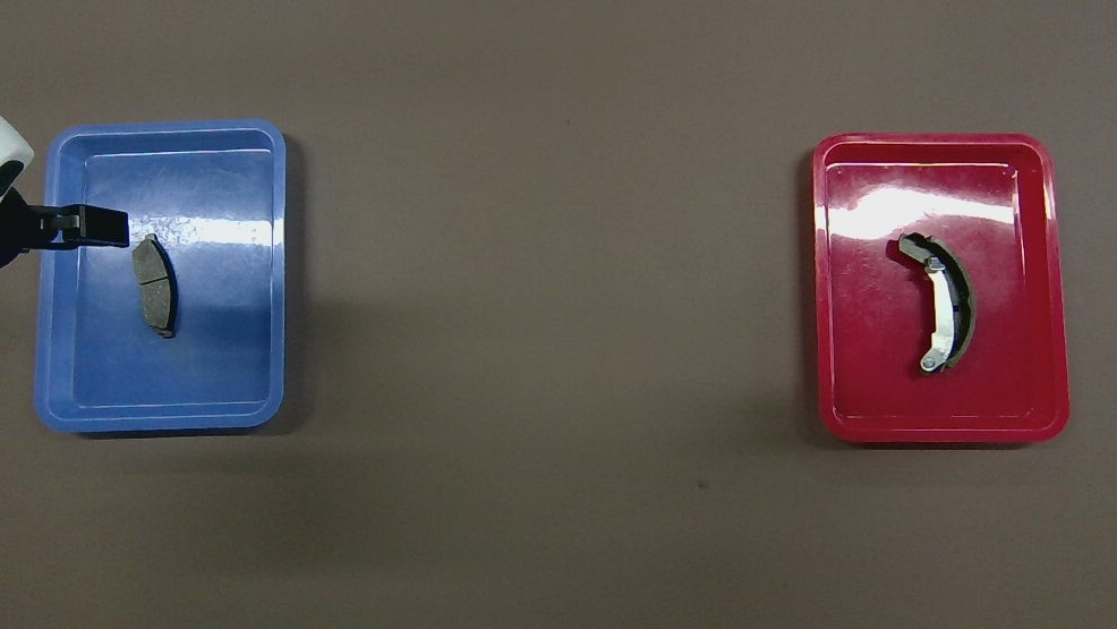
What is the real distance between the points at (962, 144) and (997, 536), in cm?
42.3
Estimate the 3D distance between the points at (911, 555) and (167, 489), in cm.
79.6
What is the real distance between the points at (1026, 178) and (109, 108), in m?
1.034
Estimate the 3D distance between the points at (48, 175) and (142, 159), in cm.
10.0
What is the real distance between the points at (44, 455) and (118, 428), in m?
0.102
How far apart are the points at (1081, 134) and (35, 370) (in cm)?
118.1
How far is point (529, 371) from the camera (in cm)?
84.7
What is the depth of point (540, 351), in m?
0.849
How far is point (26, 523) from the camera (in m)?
0.833
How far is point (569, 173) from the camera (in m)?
0.875
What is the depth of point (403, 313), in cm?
85.7
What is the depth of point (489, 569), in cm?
82.2
